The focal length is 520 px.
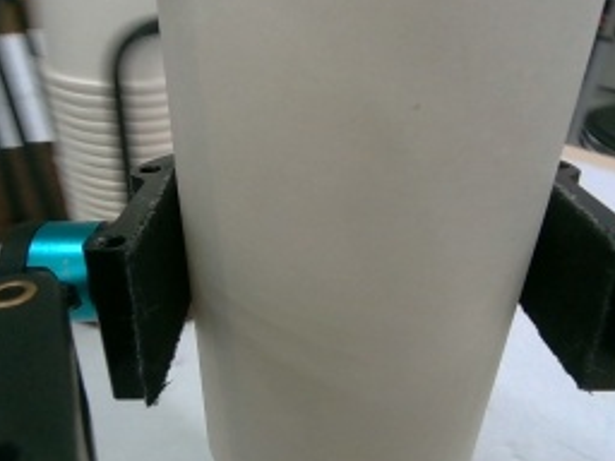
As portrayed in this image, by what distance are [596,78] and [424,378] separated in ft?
6.123

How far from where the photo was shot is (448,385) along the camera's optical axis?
0.084 m

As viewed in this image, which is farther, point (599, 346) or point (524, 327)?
point (524, 327)

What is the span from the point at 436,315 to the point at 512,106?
0.030 m

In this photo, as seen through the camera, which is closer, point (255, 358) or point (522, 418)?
point (255, 358)

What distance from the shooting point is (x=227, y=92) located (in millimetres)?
63

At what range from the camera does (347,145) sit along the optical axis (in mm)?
61

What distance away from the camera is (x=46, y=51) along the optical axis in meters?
0.193

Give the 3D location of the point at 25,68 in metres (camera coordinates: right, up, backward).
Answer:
(-0.284, 0.163, -0.518)

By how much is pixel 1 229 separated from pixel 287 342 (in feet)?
0.814

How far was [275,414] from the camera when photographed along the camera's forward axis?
8.5 centimetres

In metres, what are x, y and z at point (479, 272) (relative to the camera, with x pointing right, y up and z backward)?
(0.024, -0.006, -0.073)

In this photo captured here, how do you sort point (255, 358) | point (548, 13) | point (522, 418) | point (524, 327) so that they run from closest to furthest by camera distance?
point (548, 13) → point (255, 358) → point (522, 418) → point (524, 327)

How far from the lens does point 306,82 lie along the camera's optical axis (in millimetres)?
58

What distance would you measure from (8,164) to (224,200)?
0.235 metres

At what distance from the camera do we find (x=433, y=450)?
0.294ft

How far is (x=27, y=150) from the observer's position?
22.6cm

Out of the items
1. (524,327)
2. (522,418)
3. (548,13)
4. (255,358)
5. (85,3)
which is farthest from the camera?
(524,327)

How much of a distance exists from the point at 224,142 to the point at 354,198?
18 millimetres

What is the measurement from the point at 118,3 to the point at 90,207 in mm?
86

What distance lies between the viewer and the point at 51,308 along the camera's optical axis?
0.063 meters

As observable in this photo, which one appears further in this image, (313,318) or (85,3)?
(85,3)

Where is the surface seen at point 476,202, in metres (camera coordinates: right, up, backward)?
(0.021, 0.004, -0.066)
